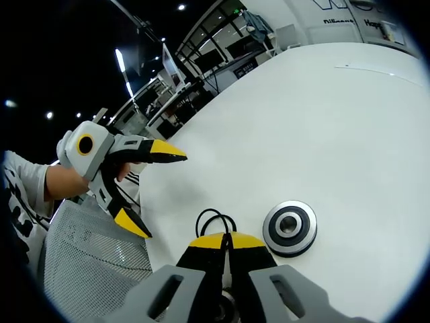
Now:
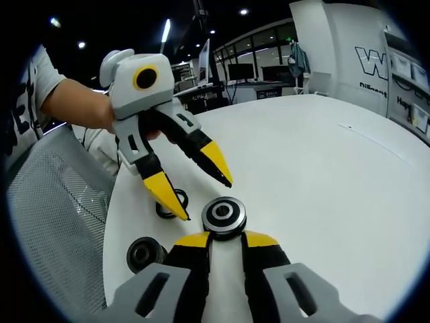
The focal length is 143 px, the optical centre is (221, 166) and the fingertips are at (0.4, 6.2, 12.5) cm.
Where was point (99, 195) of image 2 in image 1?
[134, 243]
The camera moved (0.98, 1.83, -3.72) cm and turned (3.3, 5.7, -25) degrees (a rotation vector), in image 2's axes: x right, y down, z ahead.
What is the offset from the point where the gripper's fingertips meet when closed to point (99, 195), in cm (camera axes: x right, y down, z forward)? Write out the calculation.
In image 1: (134, 243)
Lens distortion: too large to triangulate
Depth ≈ 19.7 cm
Right of the camera ≈ -23.4 cm
Down from the camera ≈ 5.6 cm
Offset = (right, down, depth) − fingertips = (-23.4, 5.6, 19.7) − (0.4, 6.2, 12.5) = (-23.8, -0.6, 7.2) cm
Would closing now pinch that exact spot? no
